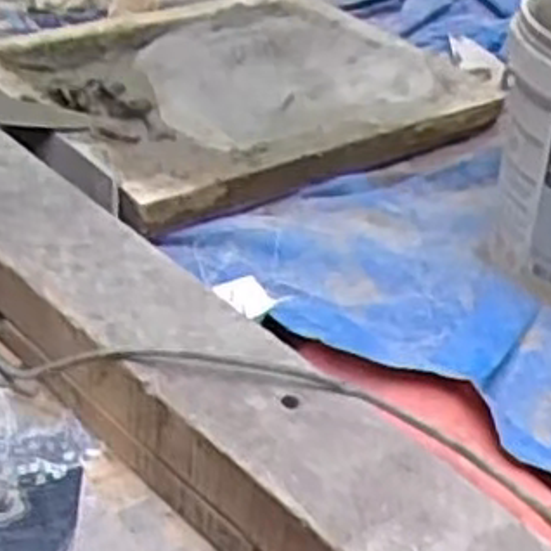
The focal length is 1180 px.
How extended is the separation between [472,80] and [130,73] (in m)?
0.54

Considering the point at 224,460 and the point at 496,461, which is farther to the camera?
the point at 496,461

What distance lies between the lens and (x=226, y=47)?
176.5 cm

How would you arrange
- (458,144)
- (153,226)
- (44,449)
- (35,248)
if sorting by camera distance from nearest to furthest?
1. (44,449)
2. (35,248)
3. (153,226)
4. (458,144)

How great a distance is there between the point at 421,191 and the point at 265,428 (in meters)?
0.67

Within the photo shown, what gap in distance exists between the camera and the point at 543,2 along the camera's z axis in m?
1.39

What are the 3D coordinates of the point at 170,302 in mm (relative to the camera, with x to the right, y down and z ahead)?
(-100, 25, 1137)

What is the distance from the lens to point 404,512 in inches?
36.94

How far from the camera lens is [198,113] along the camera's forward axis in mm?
1621

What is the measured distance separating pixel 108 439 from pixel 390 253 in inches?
18.93

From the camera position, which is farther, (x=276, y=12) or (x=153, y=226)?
(x=276, y=12)

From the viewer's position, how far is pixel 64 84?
1619mm

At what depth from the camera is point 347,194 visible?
154.6 cm

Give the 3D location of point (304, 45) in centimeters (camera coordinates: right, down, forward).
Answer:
(4.5, -35.9, 184.1)

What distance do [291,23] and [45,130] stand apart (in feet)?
1.97

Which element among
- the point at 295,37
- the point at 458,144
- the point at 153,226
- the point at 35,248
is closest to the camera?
the point at 35,248

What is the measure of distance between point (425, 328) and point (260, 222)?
25.8cm

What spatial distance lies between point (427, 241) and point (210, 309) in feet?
1.43

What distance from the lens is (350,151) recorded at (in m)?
1.55

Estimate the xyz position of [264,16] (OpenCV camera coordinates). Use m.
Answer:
(-0.018, -0.412, 1.873)

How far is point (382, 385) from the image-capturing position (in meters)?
1.10

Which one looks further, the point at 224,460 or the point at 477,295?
the point at 477,295

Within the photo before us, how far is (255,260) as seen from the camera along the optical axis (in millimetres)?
1379
